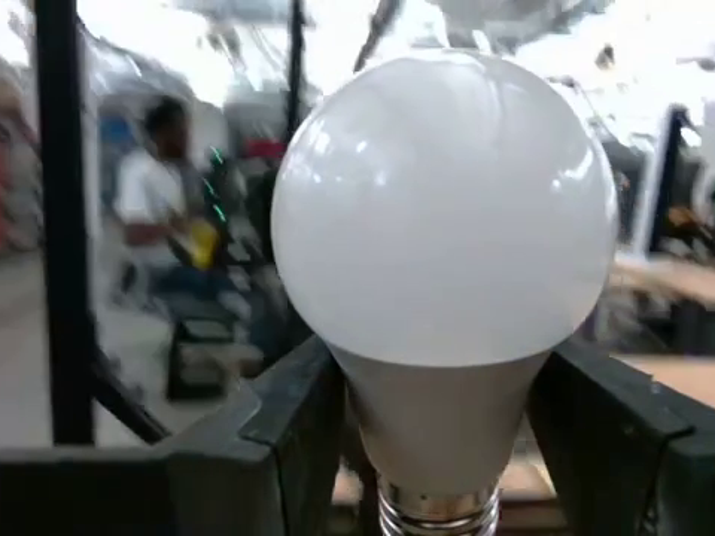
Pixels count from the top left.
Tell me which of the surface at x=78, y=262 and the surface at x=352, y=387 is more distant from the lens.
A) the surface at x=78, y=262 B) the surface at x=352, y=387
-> A
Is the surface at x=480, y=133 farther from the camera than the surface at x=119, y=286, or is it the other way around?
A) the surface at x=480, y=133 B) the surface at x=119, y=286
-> B
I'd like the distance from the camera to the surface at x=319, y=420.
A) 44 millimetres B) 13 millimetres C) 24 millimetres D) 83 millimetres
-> D
